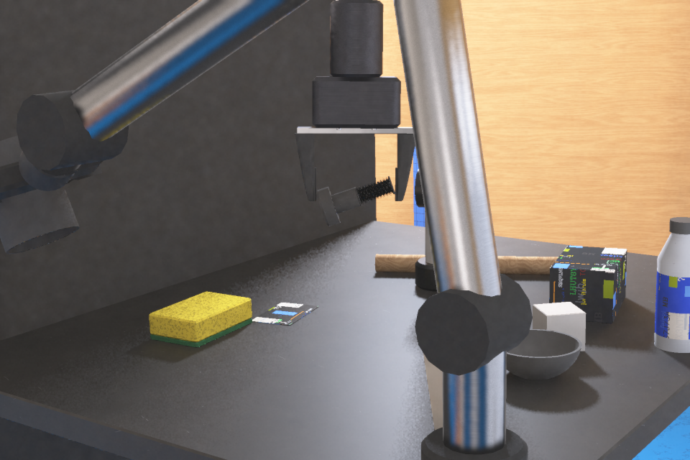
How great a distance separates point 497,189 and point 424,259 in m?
2.44

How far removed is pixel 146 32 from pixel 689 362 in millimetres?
790

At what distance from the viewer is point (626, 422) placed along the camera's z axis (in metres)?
1.03

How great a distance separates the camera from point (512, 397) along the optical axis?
109.4 cm

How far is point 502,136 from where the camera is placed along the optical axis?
3.86 meters

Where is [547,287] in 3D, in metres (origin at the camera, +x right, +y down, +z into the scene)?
(0.270, 0.077, 1.480)

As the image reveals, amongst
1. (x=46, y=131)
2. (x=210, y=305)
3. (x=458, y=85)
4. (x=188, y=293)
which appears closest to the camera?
(x=458, y=85)

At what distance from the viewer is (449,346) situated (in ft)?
2.81

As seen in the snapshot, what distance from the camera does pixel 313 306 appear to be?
1.42m

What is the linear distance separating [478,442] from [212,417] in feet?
0.97

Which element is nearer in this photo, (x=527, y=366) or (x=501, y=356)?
(x=501, y=356)

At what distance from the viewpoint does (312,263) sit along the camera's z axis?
5.382ft

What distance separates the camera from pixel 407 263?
61.44 inches

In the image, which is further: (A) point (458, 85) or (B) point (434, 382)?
(B) point (434, 382)

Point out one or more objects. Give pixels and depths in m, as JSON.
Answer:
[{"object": "bolt", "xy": [350, 199], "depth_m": 1.091}, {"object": "sponge", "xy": [200, 319], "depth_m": 1.269}]

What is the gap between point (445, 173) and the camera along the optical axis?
2.767ft

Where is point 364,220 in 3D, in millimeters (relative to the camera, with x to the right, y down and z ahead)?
(33, -17, 1907)

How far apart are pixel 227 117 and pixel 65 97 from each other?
64.0 centimetres
